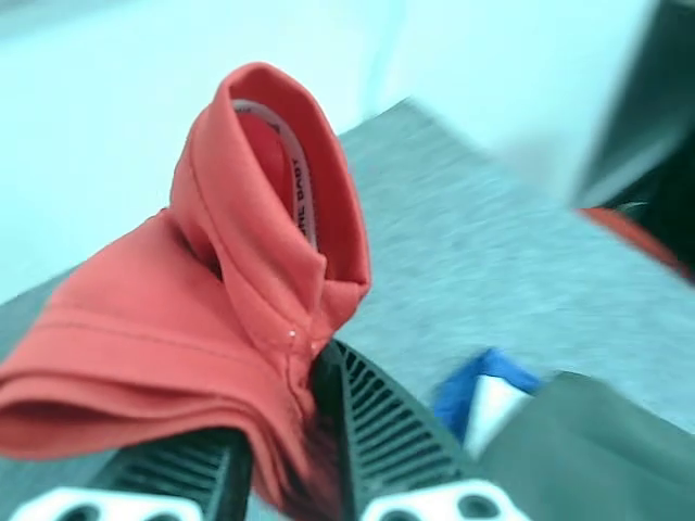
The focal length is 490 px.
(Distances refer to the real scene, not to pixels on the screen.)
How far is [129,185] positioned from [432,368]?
327mm

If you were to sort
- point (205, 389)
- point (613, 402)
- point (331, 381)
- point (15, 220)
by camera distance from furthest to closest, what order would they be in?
point (15, 220) > point (613, 402) > point (331, 381) > point (205, 389)

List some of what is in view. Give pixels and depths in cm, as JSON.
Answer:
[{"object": "blue cloth", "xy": [494, 365], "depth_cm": 37.0}, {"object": "red shirt", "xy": [207, 315], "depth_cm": 9.8}]

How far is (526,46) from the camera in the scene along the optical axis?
2.211 feet

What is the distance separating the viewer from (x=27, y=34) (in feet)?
1.14

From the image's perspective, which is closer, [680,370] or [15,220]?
[680,370]

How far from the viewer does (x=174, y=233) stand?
0.11 meters

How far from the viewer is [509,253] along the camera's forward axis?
451 mm

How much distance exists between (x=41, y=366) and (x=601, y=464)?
34.9 centimetres

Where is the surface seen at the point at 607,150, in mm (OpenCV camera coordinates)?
(577, -226, 1070)

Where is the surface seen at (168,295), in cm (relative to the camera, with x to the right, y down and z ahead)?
(-3.4, 0.8, 9.7)

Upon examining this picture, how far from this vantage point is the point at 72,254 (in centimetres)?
48.7

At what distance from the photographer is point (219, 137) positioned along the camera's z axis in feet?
0.31

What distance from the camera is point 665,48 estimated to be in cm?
90.2

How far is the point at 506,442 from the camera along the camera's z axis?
332 mm

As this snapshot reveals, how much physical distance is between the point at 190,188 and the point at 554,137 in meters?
0.93

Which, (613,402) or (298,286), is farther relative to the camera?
(613,402)

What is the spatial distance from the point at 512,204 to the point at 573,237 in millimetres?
64
